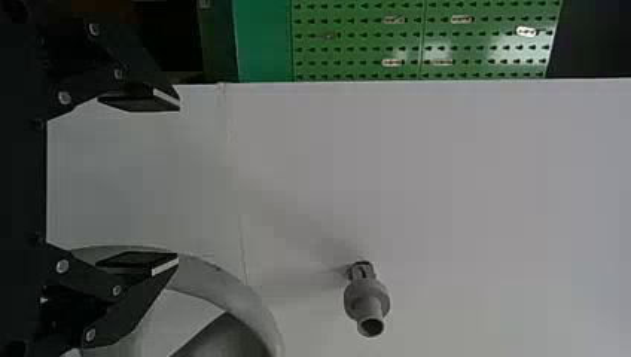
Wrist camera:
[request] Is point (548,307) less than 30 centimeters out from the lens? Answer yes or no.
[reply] no
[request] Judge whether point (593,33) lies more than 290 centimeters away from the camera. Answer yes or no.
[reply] no
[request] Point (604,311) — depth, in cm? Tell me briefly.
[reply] Somewhere near 57.7 centimeters.
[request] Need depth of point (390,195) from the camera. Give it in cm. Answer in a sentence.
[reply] I'd estimate 48.9 centimeters.
